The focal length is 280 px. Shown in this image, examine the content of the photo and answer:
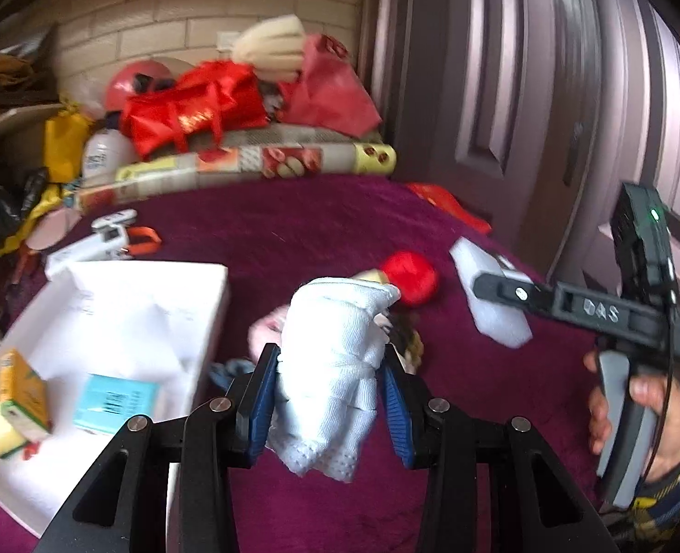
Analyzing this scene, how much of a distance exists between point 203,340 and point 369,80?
104.2 centimetres

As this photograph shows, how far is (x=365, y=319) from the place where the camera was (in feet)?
0.311

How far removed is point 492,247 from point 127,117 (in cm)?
93.5

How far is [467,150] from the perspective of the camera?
0.808 m

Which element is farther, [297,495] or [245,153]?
[245,153]

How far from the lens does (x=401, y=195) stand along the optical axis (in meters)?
0.680

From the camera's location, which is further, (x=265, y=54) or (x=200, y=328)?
(x=265, y=54)

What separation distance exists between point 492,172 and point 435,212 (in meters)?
0.343

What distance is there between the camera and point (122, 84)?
1.648 ft

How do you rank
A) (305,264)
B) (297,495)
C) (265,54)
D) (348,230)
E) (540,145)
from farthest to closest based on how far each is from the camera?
(265,54) > (540,145) > (348,230) > (305,264) > (297,495)

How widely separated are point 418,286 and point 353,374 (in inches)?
9.38

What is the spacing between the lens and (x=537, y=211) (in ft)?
1.721

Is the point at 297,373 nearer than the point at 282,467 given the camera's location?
Yes

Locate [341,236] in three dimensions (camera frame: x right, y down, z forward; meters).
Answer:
(0.002, -0.066, 0.463)

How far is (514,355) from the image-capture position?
273 millimetres

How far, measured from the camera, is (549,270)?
52.9 centimetres

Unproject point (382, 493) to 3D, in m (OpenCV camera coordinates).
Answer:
(0.032, 0.149, 0.152)

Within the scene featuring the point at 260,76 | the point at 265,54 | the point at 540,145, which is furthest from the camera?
the point at 260,76

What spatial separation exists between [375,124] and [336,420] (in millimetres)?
863

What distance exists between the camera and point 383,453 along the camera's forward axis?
18.0 centimetres

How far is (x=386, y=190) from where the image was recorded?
690mm

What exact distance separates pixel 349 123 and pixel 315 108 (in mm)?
108

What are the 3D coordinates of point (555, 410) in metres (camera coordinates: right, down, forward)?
(0.229, 0.137, 0.208)
